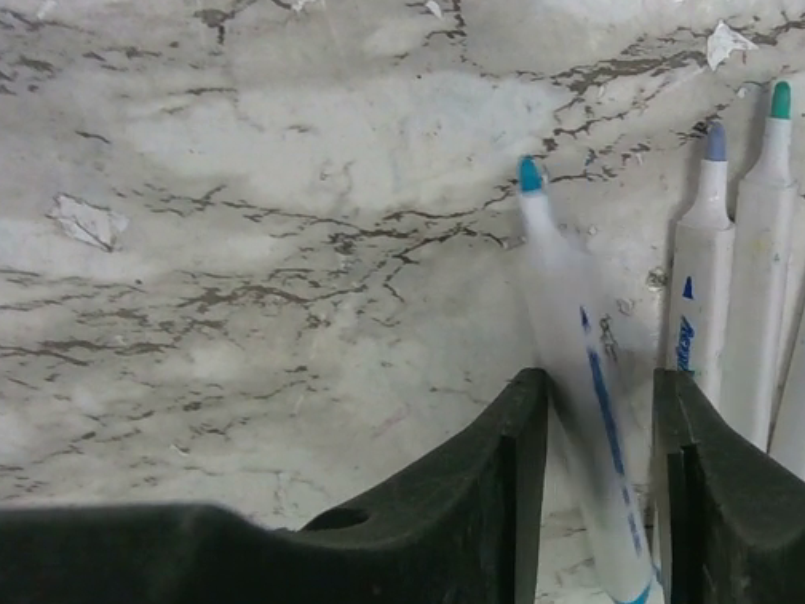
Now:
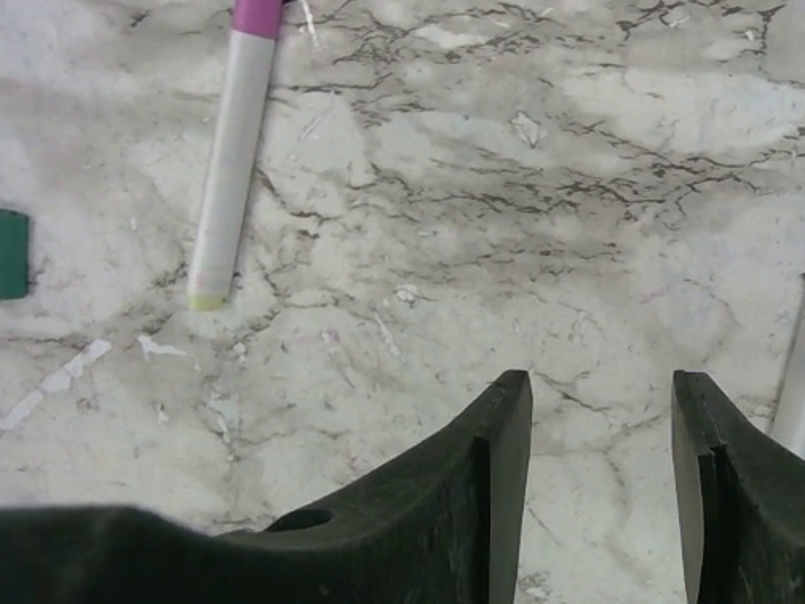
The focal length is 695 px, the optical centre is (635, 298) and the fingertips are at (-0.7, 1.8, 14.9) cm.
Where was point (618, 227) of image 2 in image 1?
[303, 341]
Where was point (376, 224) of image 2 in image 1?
out of view
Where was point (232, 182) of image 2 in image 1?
out of view
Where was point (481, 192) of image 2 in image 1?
[37, 341]
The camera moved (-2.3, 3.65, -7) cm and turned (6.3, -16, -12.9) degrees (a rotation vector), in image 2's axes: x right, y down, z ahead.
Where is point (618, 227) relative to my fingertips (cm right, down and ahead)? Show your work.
Same point in image 1: (303, 341)
Lens distortion: small
Without the rotation = (303, 341) rotated by (-6.3, 16, 12.9) degrees = (506, 362)
Parallax in y = 362 - 227 = 135 px
Pixels from centre = 362 - 298 = 64 px
Depth = (focal length * move down - pixels from centre * move ahead) / parallax = (695 * 3.65 - 64 * (-7)) / 135 = (2536.75 - (-448)) / 135 = 2984.75 / 135 = 22.1 cm
Right of the camera = (x - centre x) * depth / focal length = (618 - 635) * 22.1 / 695 = -0.5 cm
Down from the camera = (y - centre y) * depth / focal length = (227 - 298) * 22.1 / 695 = -2.3 cm
From the fingertips = (right, down, depth) - fingertips = (-0.5, -2.3, 22.1) - (-0.7, 1.8, 14.9) = (0.2, -4.1, 7.2) cm
Is that point where the fingertips would close? no
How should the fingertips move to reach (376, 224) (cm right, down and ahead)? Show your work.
Same point in image 1: out of view, so can't triangulate
Depth ≈ 22.8 cm
Right of the camera = (x - centre x) * depth / focal length = (376 - 635) * 22.8 / 695 = -8.5 cm
Down from the camera = (y - centre y) * depth / focal length = (224 - 298) * 22.8 / 695 = -2.4 cm
From the fingertips = (right, down, depth) - fingertips = (-8.5, -2.4, 22.8) - (-0.7, 1.8, 14.9) = (-7.8, -4.2, 7.9) cm
Is that point where the fingertips would close? no
